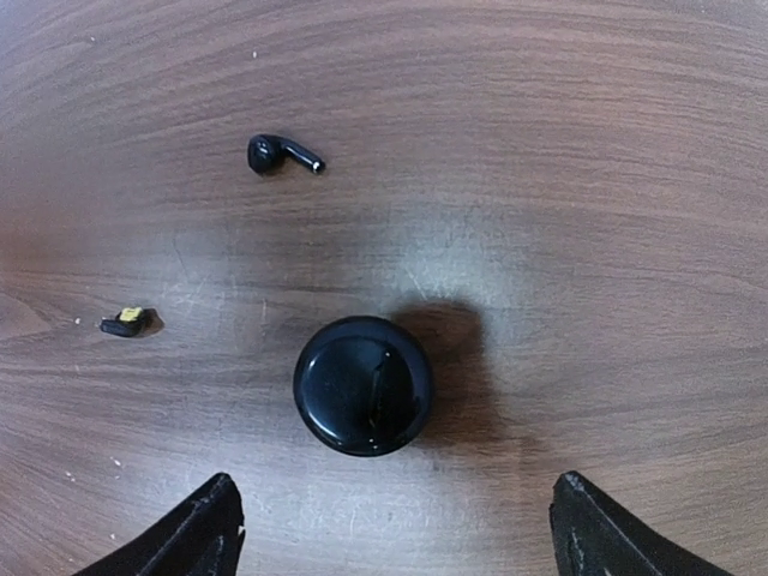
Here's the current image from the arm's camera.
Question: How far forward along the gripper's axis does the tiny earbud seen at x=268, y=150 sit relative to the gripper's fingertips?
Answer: 0.098 metres forward.

